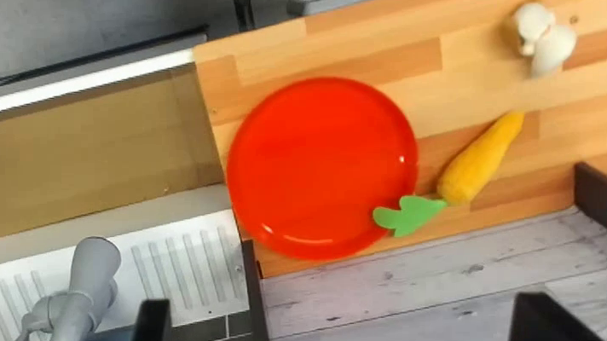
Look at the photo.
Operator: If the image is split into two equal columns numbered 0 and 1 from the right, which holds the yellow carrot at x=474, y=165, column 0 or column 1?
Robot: column 0
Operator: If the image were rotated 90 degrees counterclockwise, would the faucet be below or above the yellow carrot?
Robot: below
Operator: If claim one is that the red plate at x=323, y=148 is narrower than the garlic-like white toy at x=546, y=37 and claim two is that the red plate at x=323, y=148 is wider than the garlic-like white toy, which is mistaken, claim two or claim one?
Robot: claim one
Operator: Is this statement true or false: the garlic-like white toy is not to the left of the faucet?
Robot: true
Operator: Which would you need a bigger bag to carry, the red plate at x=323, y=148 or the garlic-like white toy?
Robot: the red plate
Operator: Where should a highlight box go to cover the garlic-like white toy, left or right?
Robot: right
